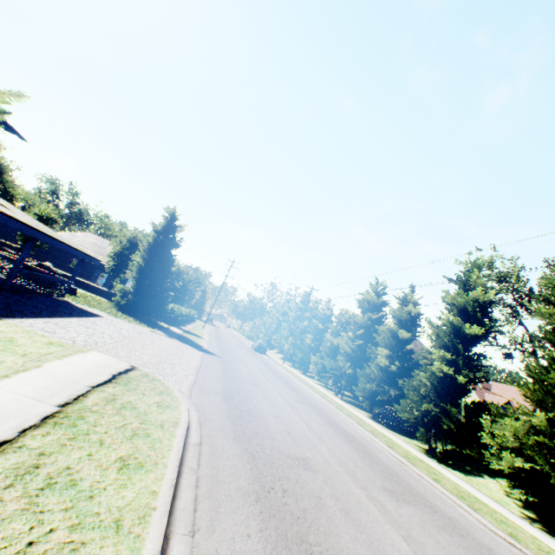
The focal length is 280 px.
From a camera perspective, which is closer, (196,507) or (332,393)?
(196,507)

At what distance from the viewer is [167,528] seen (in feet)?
10.7

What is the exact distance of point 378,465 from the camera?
30.5 feet

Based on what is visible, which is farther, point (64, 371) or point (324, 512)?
point (64, 371)

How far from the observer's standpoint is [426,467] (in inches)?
445

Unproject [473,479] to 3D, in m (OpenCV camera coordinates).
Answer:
(8.80, 9.12, 12.49)

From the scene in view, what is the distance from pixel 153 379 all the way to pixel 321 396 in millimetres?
14827

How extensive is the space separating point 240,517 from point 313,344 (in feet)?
108

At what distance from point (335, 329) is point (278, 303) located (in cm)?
3900

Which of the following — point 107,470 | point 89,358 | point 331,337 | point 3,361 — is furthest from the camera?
point 331,337

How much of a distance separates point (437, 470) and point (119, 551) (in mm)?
13463

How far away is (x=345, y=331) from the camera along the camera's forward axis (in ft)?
105

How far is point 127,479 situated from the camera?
11.8ft

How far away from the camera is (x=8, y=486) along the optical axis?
280 cm

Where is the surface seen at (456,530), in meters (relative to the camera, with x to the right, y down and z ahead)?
(4.26, 6.01, 6.60)

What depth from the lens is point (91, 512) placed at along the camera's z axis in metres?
2.89

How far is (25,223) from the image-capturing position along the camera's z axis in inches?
420

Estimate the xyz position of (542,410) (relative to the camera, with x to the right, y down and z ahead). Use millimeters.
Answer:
(9756, 4902, 10219)

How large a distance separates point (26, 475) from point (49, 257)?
53.7 meters

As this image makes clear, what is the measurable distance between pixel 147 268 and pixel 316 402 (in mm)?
17158

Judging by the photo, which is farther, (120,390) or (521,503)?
(521,503)

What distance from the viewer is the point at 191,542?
10.5ft

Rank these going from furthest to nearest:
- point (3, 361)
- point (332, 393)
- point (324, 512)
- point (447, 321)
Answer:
point (332, 393) → point (447, 321) → point (3, 361) → point (324, 512)
